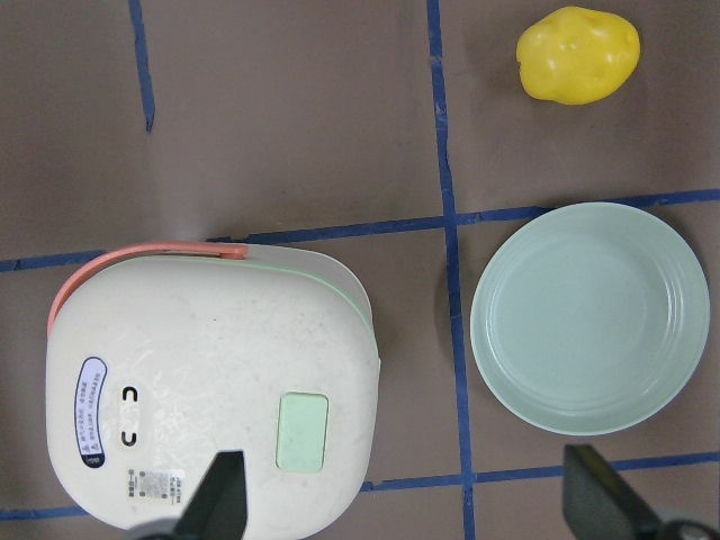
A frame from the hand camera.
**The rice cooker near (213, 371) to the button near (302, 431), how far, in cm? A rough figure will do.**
About 6 cm.

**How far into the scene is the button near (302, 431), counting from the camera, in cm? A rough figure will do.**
About 29 cm.

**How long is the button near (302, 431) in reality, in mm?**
About 46 mm.

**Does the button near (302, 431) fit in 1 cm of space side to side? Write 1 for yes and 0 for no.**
0

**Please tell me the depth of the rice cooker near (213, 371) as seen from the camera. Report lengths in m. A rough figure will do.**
About 0.28 m.

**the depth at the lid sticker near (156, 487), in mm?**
About 290 mm.

